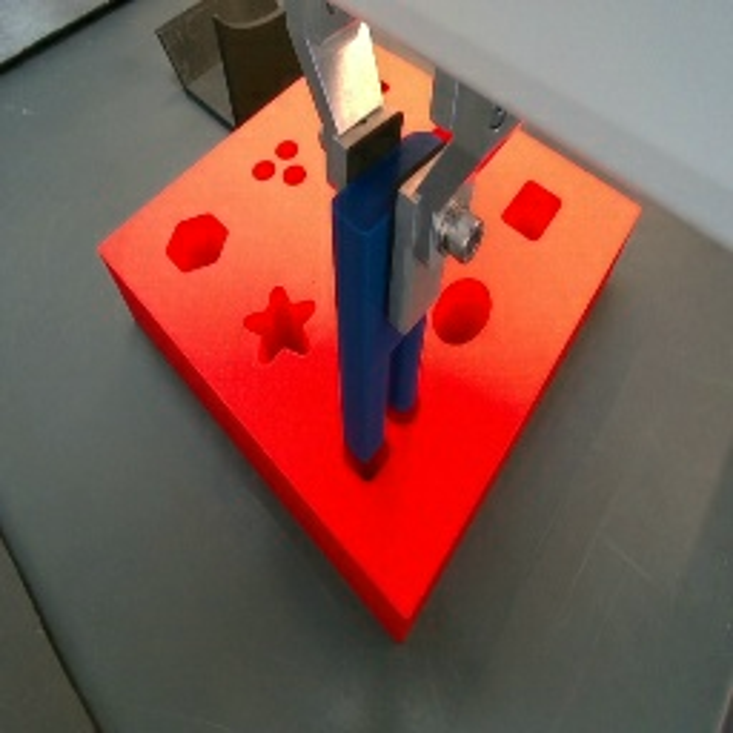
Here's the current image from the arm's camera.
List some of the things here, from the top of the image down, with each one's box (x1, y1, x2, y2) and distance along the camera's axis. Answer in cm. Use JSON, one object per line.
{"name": "brown metal bracket", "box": [157, 0, 301, 129], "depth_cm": 33.3}
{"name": "red shape sorter block", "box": [100, 83, 639, 639], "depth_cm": 24.7}

